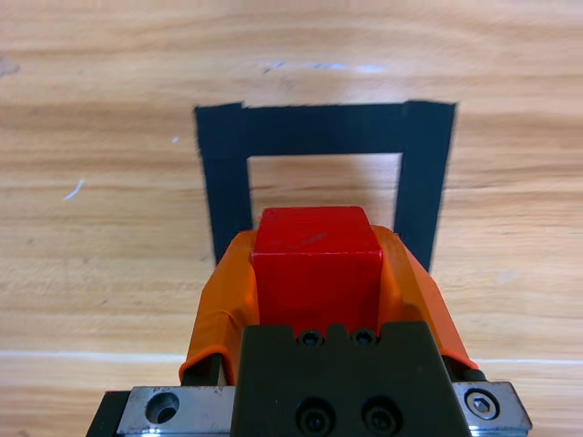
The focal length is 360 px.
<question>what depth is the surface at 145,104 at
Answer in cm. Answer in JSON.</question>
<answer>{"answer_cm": 14.2}</answer>
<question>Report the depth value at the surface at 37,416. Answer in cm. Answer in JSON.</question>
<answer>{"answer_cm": 22.2}</answer>
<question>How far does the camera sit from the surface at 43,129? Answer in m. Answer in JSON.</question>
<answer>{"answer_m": 0.148}</answer>
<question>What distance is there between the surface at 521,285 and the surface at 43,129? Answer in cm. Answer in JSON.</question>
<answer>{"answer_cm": 22.5}</answer>
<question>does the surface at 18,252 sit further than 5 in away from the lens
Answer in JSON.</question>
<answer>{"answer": true}</answer>
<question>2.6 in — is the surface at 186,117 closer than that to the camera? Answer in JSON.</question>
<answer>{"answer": false}</answer>
